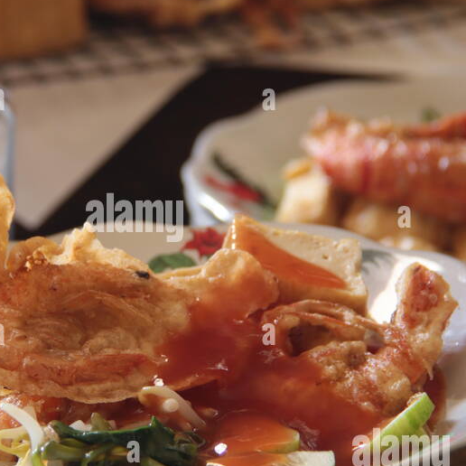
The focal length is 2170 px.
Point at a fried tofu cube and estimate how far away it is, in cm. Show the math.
Position in the image: (303, 262)
Opposite edges: (228, 228), (367, 291)
Span in the image = sqrt((367 - 228)^2 + (291 - 228)^2) = 153 px
True span ≈ 5.1 cm
Depth = focal length * true span / span in the image = 2170 * 5.1 / 153 = 72.3 cm
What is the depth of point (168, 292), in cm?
69.2
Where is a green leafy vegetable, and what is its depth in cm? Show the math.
Position in the image: (122, 462)
Opposite edges: (35, 461), (197, 463)
Span in the image = sqrt((197 - 35)^2 + (463 - 461)^2) = 162 px
True span ≈ 4.9 cm
Depth = focal length * true span / span in the image = 2170 * 4.9 / 162 = 65.6 cm
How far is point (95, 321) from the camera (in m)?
0.69
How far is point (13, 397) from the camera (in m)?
0.67
